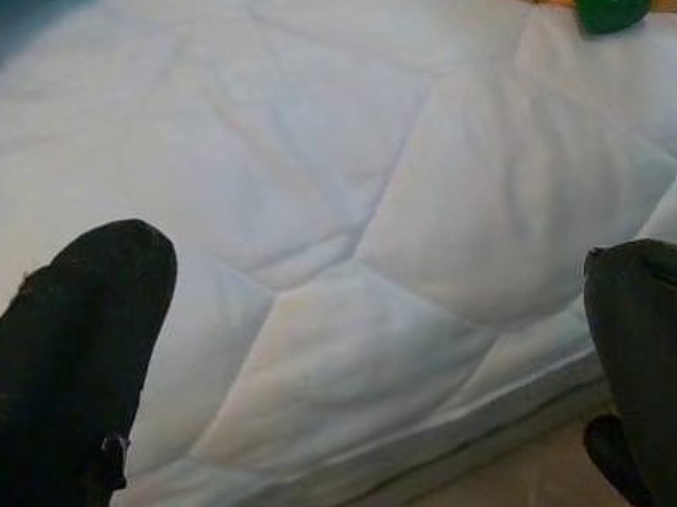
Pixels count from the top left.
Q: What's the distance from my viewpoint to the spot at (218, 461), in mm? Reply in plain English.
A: The spot at (218, 461) has a depth from the camera of 287 mm.
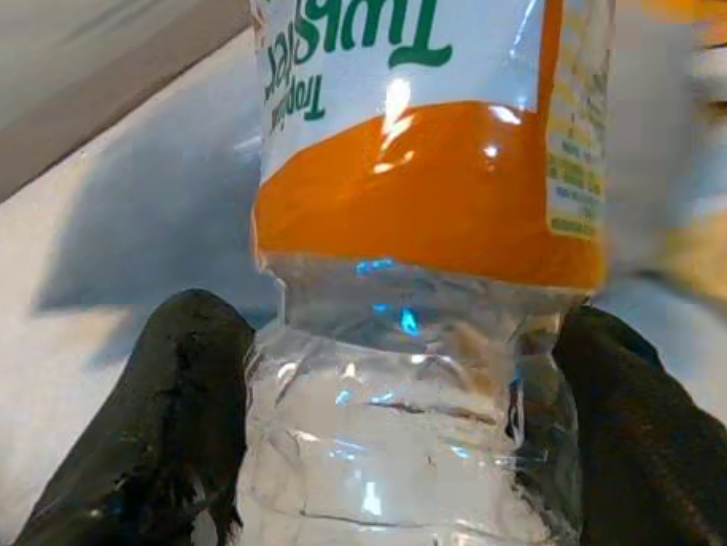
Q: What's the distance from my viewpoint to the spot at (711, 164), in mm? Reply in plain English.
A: The spot at (711, 164) has a depth from the camera of 344 mm.
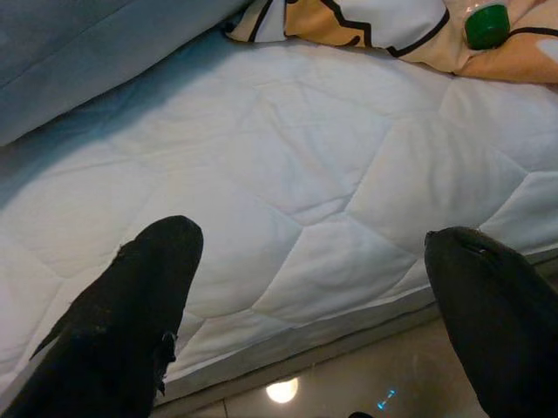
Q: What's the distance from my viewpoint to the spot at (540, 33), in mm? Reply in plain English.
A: The spot at (540, 33) has a depth from the camera of 261 mm.
